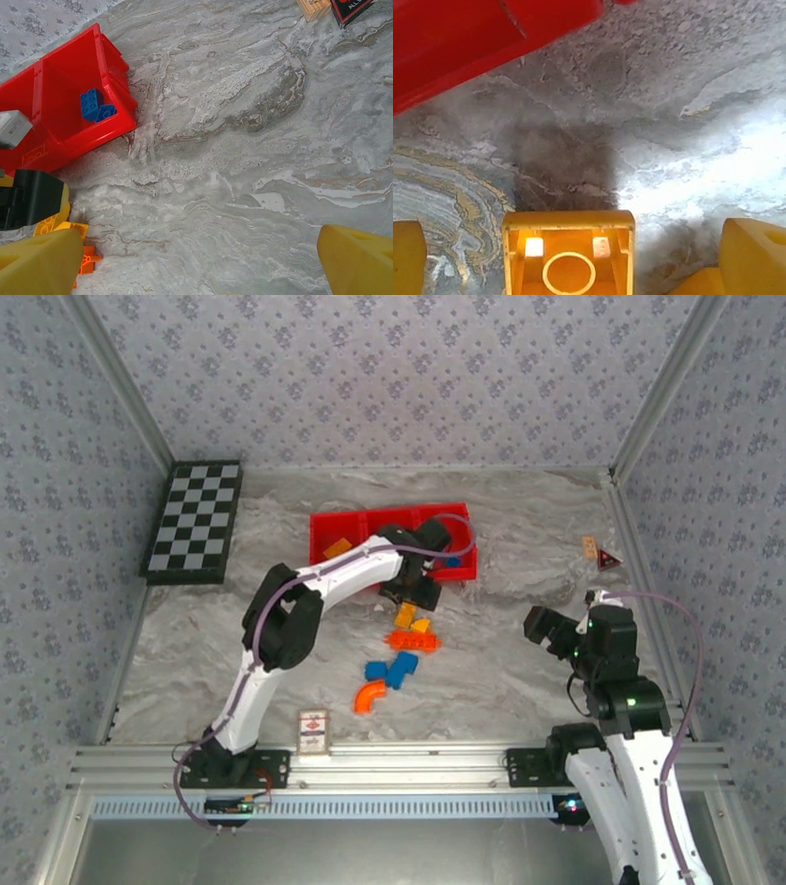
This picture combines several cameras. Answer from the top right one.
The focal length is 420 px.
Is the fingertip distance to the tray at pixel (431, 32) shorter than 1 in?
No.
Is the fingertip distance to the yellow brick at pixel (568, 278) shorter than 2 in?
Yes.
